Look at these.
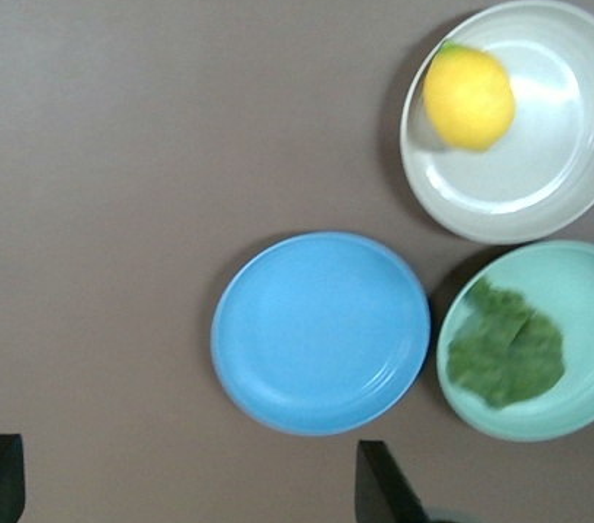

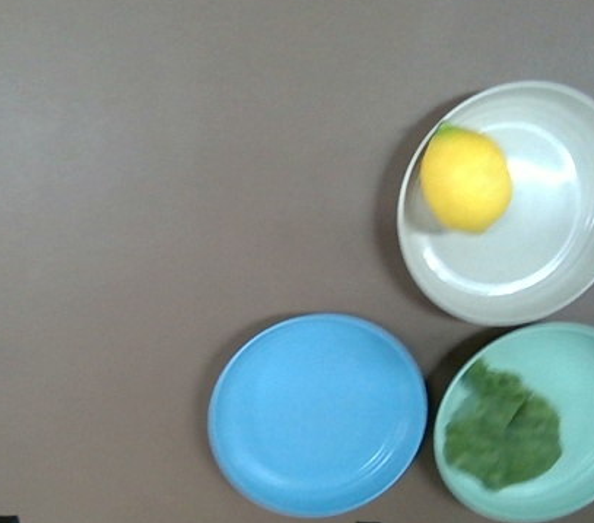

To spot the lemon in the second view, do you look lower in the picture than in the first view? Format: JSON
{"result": "yes"}
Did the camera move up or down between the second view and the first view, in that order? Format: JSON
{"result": "down"}
